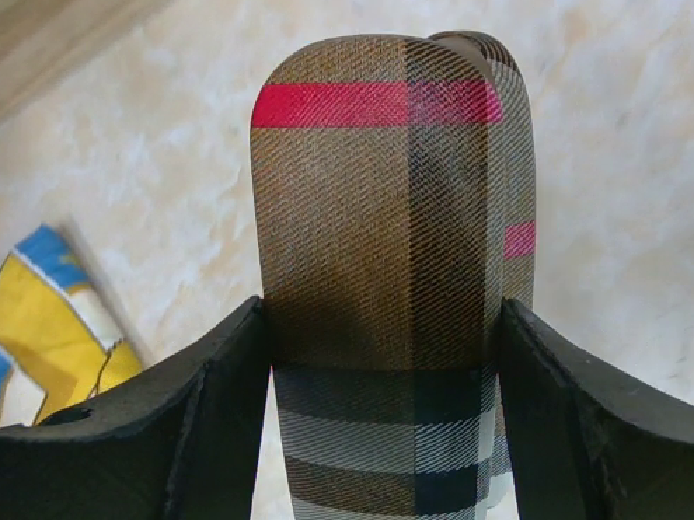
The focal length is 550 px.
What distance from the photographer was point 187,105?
35.3 cm

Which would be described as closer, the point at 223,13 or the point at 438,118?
the point at 438,118

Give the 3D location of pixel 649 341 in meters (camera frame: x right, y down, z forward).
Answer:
(0.152, 0.041, 0.265)

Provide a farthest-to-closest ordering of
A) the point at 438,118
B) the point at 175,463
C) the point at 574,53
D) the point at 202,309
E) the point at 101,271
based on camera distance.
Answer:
the point at 101,271, the point at 202,309, the point at 574,53, the point at 438,118, the point at 175,463

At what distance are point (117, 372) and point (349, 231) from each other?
0.252 meters

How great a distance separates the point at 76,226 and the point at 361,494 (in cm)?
30.3

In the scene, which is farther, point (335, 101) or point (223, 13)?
point (223, 13)

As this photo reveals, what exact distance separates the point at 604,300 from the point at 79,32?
35.3cm

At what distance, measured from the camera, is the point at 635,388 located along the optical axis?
84mm

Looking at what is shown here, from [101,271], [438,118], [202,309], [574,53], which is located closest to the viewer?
[438,118]

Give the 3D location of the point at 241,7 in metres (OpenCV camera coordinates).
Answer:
(-0.067, -0.161, 0.349)

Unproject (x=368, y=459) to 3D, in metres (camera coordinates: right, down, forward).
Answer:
(0.005, 0.049, 0.135)

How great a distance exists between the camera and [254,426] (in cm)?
12.6

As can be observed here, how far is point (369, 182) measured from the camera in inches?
4.71

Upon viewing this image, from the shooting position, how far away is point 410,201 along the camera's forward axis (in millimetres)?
119

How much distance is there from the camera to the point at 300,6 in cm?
33.7

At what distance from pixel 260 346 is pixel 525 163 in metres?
0.079

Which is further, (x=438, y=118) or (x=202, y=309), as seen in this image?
(x=202, y=309)

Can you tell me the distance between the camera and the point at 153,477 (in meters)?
0.075

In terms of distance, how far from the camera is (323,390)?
136 mm

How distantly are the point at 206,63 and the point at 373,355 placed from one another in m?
0.284

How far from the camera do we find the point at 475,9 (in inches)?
12.00

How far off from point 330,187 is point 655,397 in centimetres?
7.5
